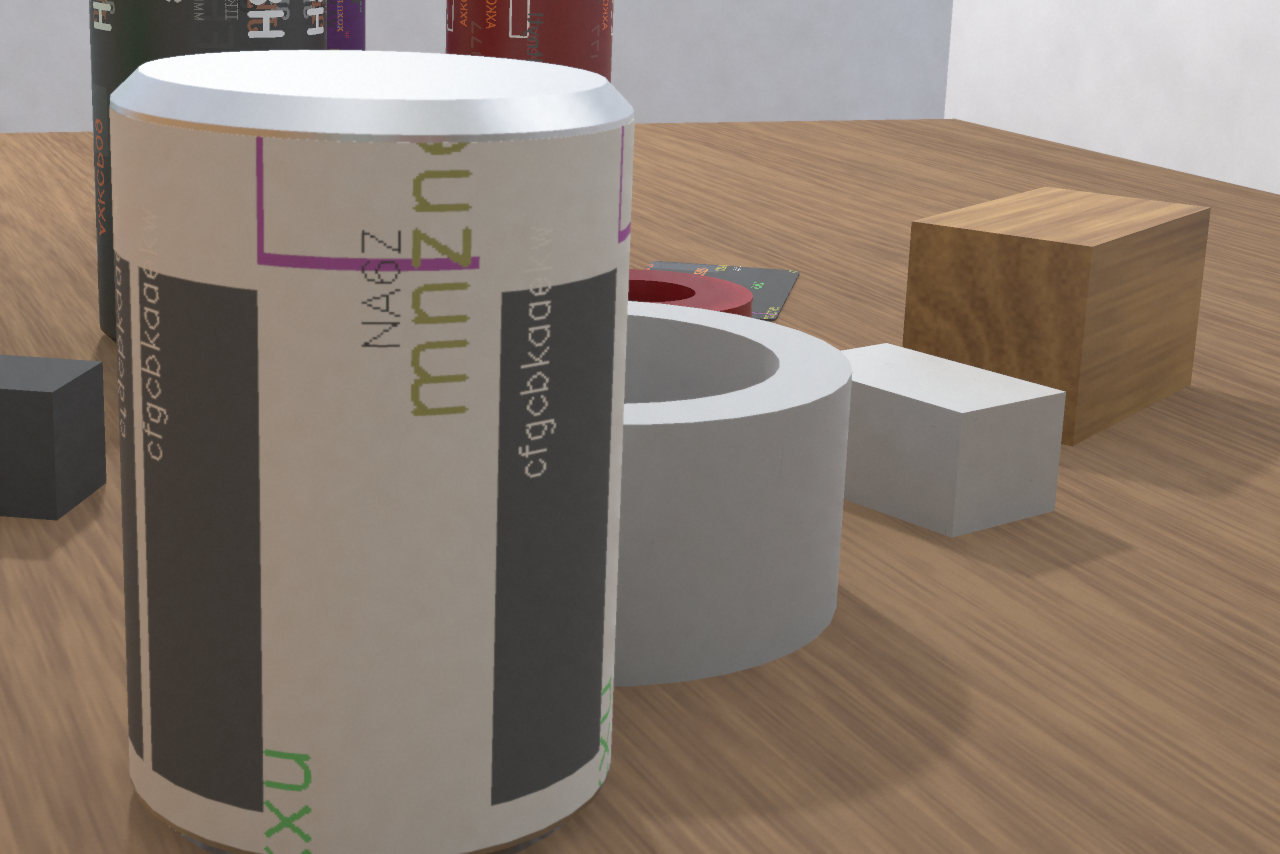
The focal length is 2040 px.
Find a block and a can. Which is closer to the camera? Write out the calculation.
Block: pixel (1064, 296), depth ≈ 51.8 cm
Can: pixel (370, 444), depth ≈ 26.7 cm
Compare the depths: 26.7 < 51.8
Closer: can
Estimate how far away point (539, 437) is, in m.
0.278
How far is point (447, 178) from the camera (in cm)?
26.0
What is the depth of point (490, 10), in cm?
62.7
